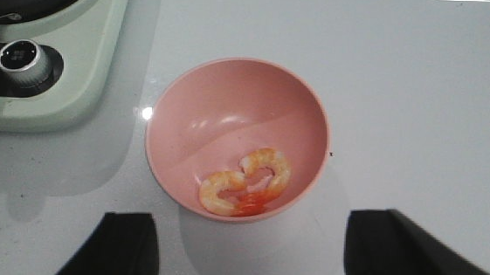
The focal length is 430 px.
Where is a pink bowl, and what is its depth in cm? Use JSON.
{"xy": [231, 106], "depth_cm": 36.6}
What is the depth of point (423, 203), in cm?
34.5
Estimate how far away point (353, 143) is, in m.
0.372
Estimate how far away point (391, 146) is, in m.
0.370
